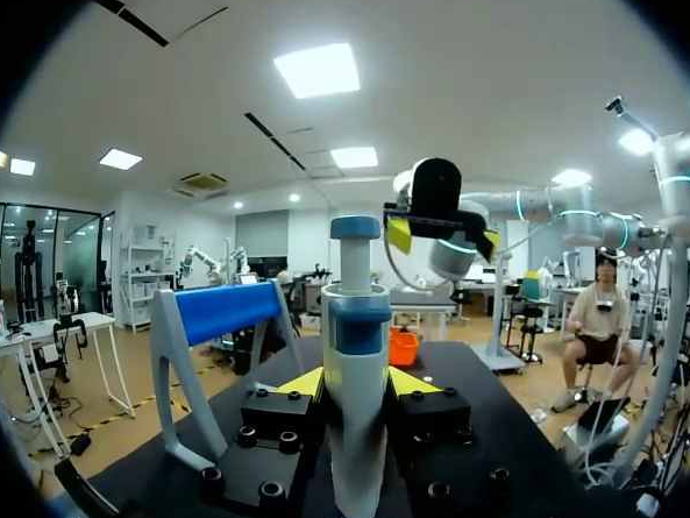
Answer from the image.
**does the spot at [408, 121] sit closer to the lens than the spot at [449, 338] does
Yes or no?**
Yes

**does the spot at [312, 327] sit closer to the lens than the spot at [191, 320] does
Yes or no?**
No

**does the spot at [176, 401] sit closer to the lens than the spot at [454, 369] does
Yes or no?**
No

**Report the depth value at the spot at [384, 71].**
1.59 m, roughly.

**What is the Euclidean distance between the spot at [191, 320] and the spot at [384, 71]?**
They're about 2.16 m apart.

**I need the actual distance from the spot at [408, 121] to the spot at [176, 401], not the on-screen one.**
3.50 m

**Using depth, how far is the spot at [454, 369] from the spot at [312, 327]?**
Close to 3.66 m.

